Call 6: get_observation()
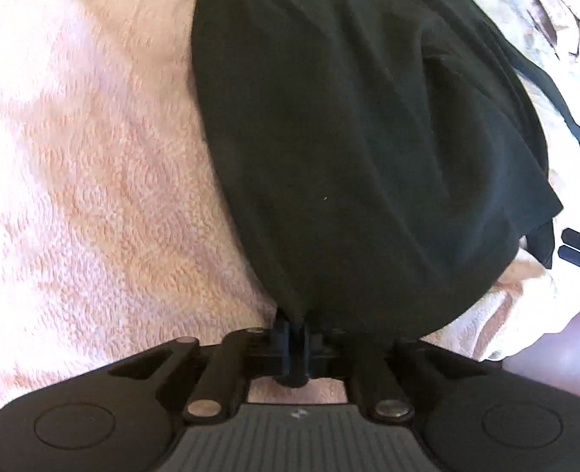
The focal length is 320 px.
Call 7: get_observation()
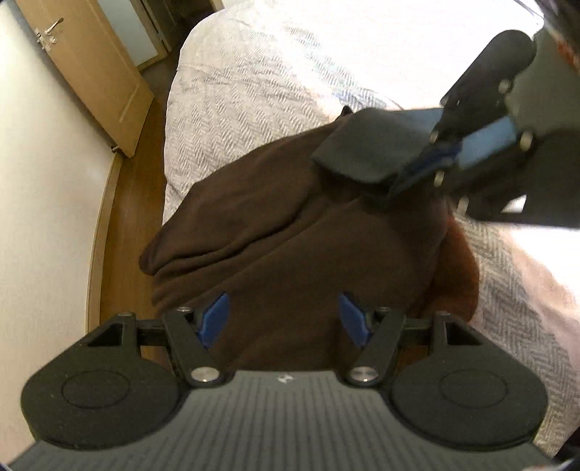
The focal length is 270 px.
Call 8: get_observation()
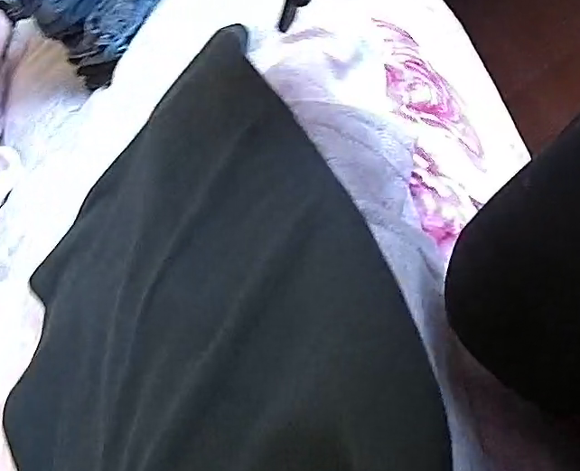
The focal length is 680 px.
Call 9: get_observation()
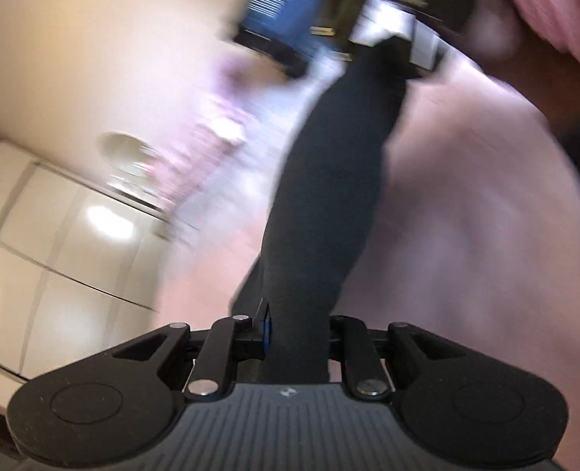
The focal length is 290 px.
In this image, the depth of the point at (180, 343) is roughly 8.5 centimetres.
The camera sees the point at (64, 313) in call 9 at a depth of 152.4 centimetres.
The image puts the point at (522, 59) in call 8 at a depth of 113.6 centimetres.
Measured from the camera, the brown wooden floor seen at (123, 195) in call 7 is 133.0 centimetres away.
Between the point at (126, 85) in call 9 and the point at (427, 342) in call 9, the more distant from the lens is the point at (126, 85) in call 9.
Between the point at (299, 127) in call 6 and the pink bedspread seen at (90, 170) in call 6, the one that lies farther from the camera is the point at (299, 127) in call 6.
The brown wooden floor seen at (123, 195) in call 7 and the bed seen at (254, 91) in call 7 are 125.8 centimetres apart.
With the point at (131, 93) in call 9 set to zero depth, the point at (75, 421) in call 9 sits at -143.7 centimetres.
